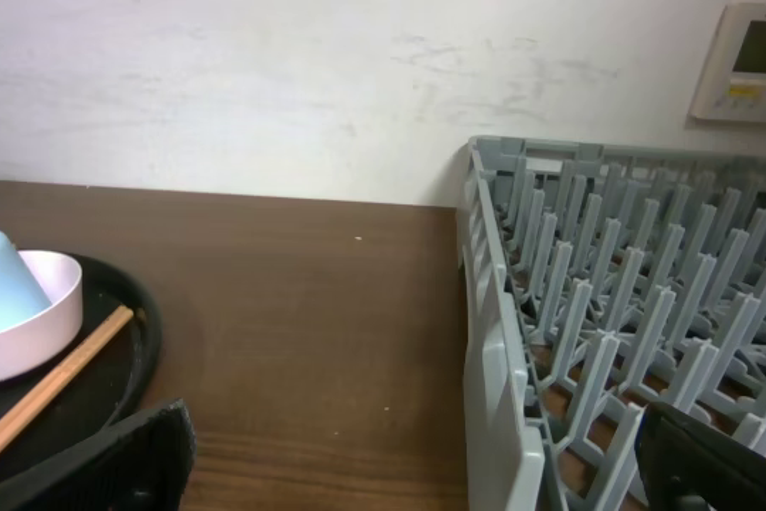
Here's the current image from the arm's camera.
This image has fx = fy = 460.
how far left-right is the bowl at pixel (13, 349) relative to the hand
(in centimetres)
Estimate: 26.0 cm to the left.
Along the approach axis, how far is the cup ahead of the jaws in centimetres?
18.8 cm from the fingertips.
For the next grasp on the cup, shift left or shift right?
That's left.
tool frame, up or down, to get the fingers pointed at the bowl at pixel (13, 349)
Move down.
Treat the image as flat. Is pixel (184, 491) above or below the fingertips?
In the image, pixel (184, 491) is below the fingertips.
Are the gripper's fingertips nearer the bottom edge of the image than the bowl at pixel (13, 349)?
Yes.
